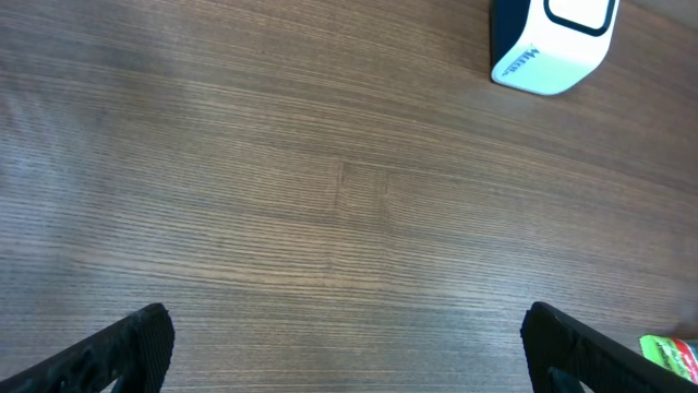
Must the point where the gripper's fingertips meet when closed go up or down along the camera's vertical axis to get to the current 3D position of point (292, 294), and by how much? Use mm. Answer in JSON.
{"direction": "down", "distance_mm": 32}

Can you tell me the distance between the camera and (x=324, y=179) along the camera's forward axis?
0.869 ft

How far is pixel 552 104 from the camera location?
355 mm

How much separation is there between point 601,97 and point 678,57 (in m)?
0.167

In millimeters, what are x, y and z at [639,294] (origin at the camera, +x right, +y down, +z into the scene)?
(281, 94, 341)

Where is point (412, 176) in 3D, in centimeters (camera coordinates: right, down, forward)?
(5.1, -1.7, 28.9)

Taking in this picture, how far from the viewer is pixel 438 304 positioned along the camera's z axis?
273 mm

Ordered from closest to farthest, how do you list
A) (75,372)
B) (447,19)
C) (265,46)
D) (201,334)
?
(75,372) → (201,334) → (265,46) → (447,19)

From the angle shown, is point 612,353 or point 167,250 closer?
point 612,353

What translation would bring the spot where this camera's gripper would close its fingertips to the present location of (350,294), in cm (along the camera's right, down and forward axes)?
(0.1, 3.5, 15.8)

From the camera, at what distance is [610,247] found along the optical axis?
341 millimetres

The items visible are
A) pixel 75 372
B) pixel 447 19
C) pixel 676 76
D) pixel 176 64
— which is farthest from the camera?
pixel 676 76

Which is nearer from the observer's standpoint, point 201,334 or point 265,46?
point 201,334

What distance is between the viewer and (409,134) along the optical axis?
0.296 m

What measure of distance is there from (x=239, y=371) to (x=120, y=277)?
0.093m

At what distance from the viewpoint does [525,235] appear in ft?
1.023

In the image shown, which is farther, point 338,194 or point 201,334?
point 338,194

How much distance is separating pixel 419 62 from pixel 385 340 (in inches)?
9.17

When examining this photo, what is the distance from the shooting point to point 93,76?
230mm

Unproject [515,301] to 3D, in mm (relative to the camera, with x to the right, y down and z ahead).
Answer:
(138, 87, 295)

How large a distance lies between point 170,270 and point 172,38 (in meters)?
0.163

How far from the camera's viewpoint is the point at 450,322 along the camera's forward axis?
27.3 centimetres

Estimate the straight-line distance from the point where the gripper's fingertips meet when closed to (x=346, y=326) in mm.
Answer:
163

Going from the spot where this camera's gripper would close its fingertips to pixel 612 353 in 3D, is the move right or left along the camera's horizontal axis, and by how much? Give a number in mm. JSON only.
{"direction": "right", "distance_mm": 50}

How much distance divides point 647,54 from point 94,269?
0.593 m

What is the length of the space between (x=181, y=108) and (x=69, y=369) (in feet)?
0.702

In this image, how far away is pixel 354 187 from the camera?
0.271 metres
